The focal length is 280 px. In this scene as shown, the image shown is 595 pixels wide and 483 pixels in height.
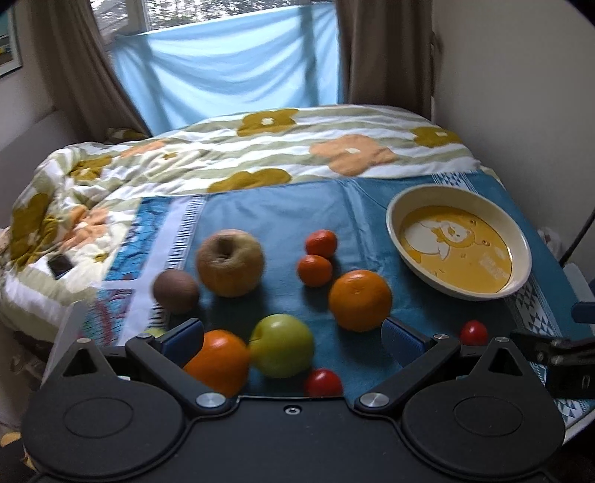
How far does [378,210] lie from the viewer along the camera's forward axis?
1.254ft

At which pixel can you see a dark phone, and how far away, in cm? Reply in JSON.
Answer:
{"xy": [60, 266], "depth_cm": 65.1}

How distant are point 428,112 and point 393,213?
1.382 metres

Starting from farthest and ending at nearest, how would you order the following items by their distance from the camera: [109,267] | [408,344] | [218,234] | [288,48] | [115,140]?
[115,140], [288,48], [109,267], [218,234], [408,344]

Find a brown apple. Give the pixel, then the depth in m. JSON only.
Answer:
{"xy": [231, 262], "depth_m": 0.263}

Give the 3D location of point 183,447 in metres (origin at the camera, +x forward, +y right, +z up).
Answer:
(0.044, -0.023, -0.040)

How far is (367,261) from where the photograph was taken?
12.52 inches

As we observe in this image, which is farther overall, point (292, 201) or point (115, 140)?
point (115, 140)

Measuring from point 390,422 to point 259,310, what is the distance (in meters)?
0.241

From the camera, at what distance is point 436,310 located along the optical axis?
260 millimetres

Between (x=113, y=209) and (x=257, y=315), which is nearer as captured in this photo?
(x=257, y=315)

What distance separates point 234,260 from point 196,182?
0.714m

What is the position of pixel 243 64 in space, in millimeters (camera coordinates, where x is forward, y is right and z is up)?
(1272, -282, 1094)

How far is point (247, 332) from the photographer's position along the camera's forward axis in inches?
10.64

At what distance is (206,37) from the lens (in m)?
1.124

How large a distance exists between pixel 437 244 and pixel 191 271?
31.4 centimetres

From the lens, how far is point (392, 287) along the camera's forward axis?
0.936 ft

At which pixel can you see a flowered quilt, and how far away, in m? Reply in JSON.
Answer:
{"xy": [260, 149], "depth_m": 0.965}

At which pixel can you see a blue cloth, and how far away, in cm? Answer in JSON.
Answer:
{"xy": [283, 208], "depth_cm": 40.3}

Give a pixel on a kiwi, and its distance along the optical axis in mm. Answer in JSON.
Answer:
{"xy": [176, 292], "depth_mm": 273}

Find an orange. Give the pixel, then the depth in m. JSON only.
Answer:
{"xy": [218, 362], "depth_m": 0.199}

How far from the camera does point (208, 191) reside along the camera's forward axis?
0.822 m

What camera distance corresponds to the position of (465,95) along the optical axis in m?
0.945
